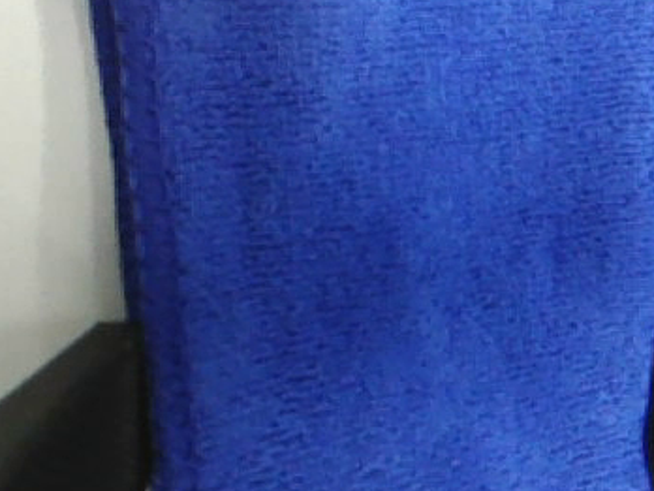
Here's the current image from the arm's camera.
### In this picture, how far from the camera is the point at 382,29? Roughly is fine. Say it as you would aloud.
Twelve centimetres

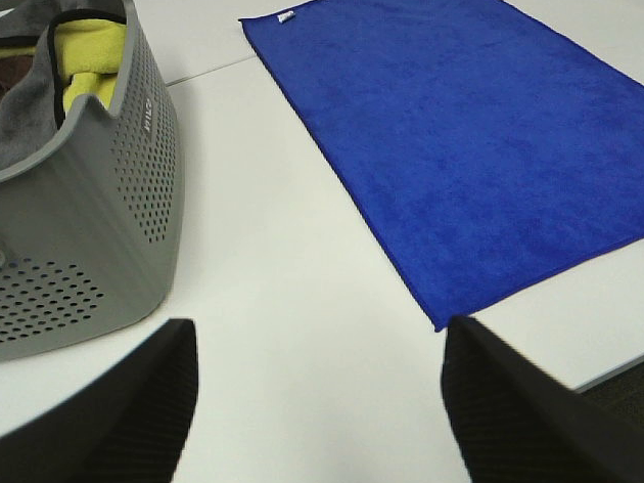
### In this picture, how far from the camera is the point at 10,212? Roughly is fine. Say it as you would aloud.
Thirty-two centimetres

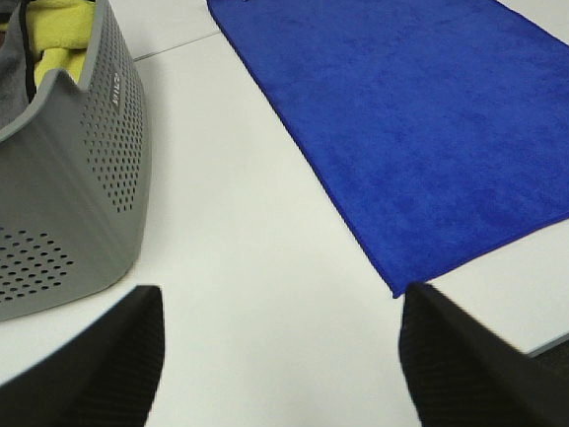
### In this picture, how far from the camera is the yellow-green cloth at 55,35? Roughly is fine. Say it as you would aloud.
Forty-nine centimetres

